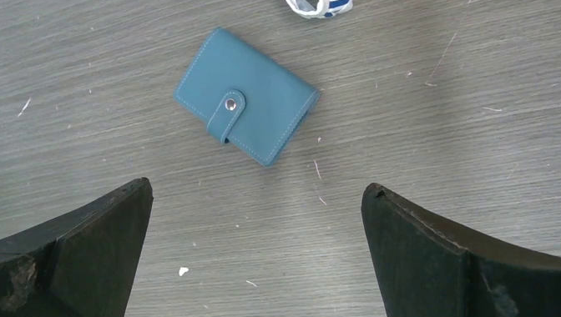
I want to know how far the small slate-blue soft card holder at (x=246, y=97) is from the camera. A rough figure will do. Reply in plain English.
From the look of it, the small slate-blue soft card holder at (x=246, y=97) is 11 inches from the camera.

Is the spot at (x=217, y=75) more distant from the camera than 5 inches?
yes

Can you tell how far the spot at (x=228, y=81) is from the camera? A rough figure will do. Reply in plain English.
The camera is separated from the spot at (x=228, y=81) by 11 inches.

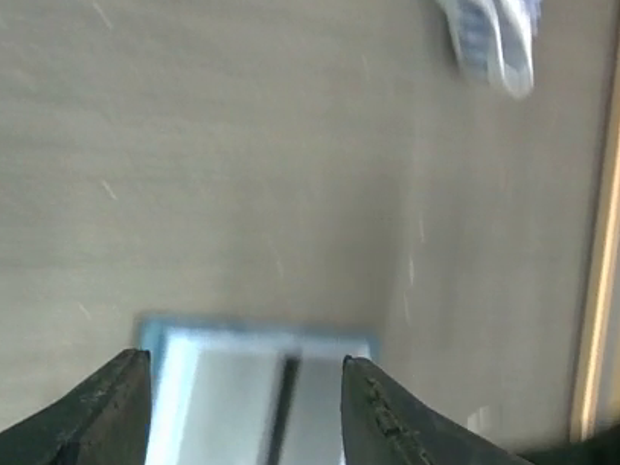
I want to know how far the holder at (x=256, y=430) is from the camera. A rough figure will do. Reply in plain English.
From the look of it, the holder at (x=256, y=430) is 13 inches from the camera.

Is the spot at (x=116, y=160) more distant from the camera than 30 inches?
no

Can you tell how far the spot at (x=591, y=107) is from the camera? A rough figure will do. Reply in plain English.
The camera is separated from the spot at (x=591, y=107) by 21 inches.

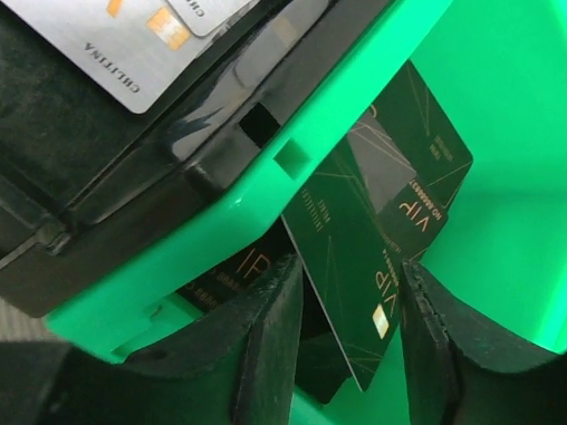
I want to know how far the spot at (x=222, y=189) is from the camera. A rough figure will do. Reply in plain English.
From the look of it, the spot at (x=222, y=189) is 4 inches from the camera.

Is the spot at (x=228, y=58) more distant from the camera than 14 inches?
no

Can you tell how far the spot at (x=199, y=361) is from the camera? A rough figure will do. Reply in plain English.
The camera is separated from the spot at (x=199, y=361) by 3 inches.

